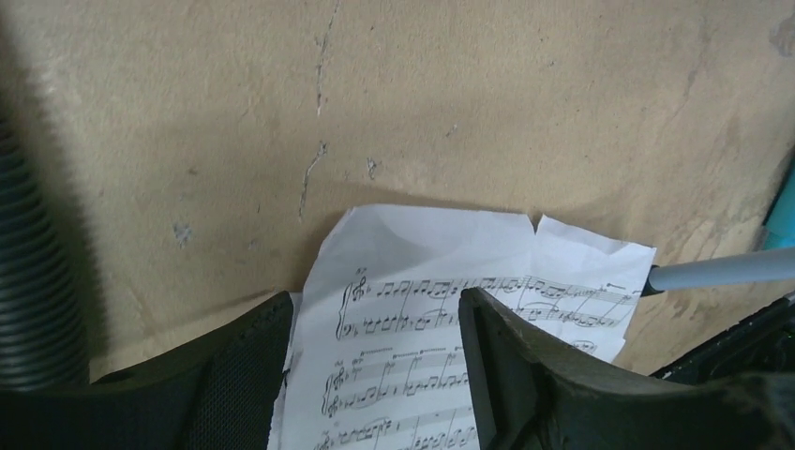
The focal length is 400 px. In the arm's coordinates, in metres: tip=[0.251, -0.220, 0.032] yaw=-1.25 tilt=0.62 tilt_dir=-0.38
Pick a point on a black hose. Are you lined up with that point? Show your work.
Black hose: pixel (42, 330)
Spot straight below the gripper: (365, 275)
Gap right in the image ≈ -0.099 m
Gap up in the image ≈ 0.010 m, after correcting for the viewing angle (in raw pixels, the point is below the landing spot)
Image right, in the arm's axes = (cos(yaw), sin(yaw)) = (cos(-1.25), sin(-1.25)) = (0.315, -0.949)
Image up, in the arm's axes = (-sin(yaw), cos(yaw)) = (0.949, 0.315)
Move = gap right * image right + gap up * image up = -0.099 * (0.315, -0.949) + 0.010 * (0.949, 0.315) = (-0.022, 0.097) m
New position = tip + move = (0.251, -0.220) + (-0.022, 0.097) = (0.229, -0.123) m
Distance to move = sqrt((-0.022)^2 + 0.097^2) = 0.099 m
Lined up (within 0.02 m)? 0.099 >= 0.02, so no
